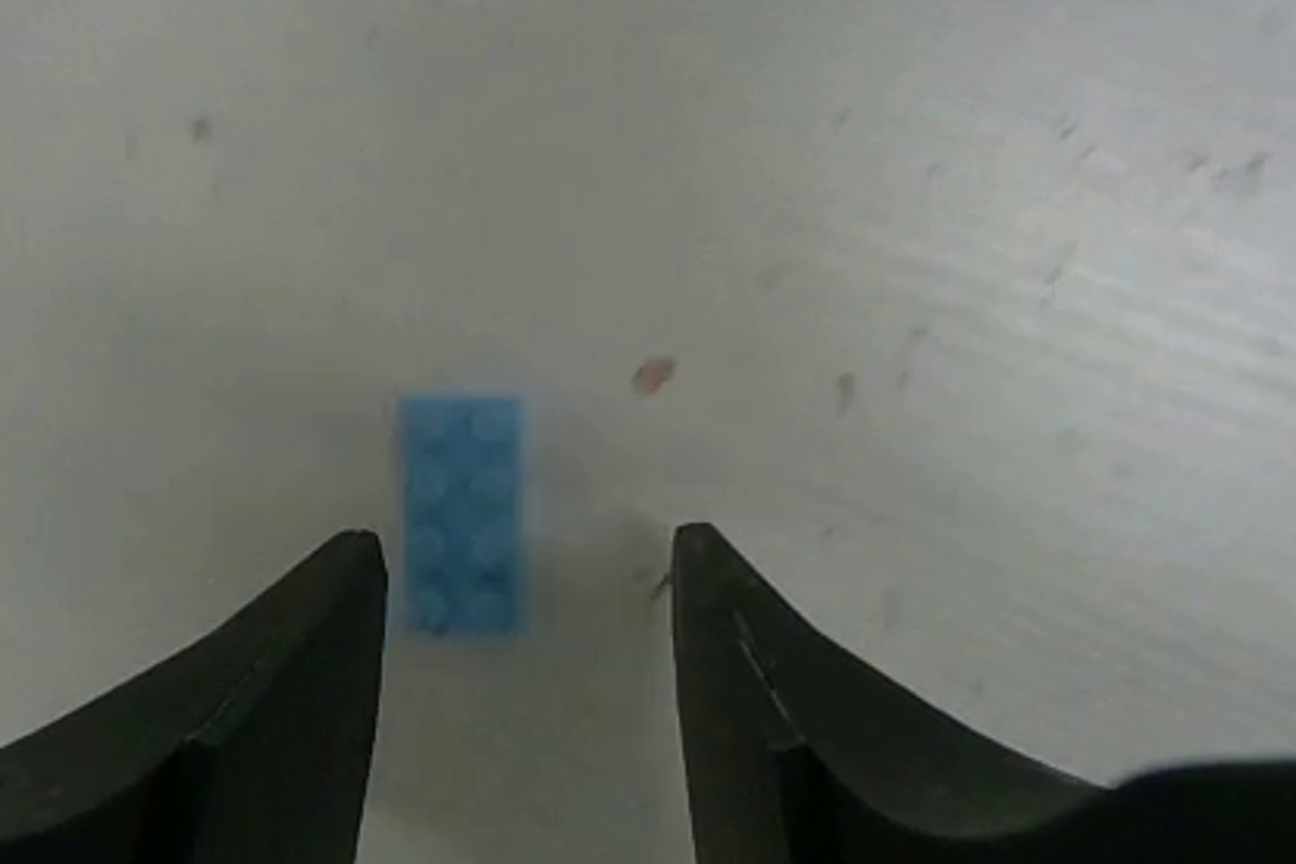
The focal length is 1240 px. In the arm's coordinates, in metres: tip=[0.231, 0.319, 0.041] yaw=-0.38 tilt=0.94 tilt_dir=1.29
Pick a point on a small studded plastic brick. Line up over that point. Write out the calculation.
Small studded plastic brick: pixel (461, 439)
Going straight down, the gripper lands at: (545, 545)
Error right in the picture ≈ -0.010 m
Error up in the picture ≈ 0.014 m
Picture right, in the arm's axes = (cos(yaw), sin(yaw)) = (cos(-0.38), sin(-0.38)) = (0.929, -0.371)
Picture up, in the arm's axes = (-sin(yaw), cos(yaw)) = (0.371, 0.929)
Move = error right * picture right + error up * picture up = -0.010 * (0.929, -0.371) + 0.014 * (0.371, 0.929) = (-0.004, 0.017) m
New position = tip + move = (0.231, 0.319) + (-0.004, 0.017) = (0.227, 0.336) m
Length of the move = sqrt((-0.004)^2 + 0.017^2) = 0.017 m
Lined up before the move (within 0.02 m)? 0.017 < 0.02, so yes
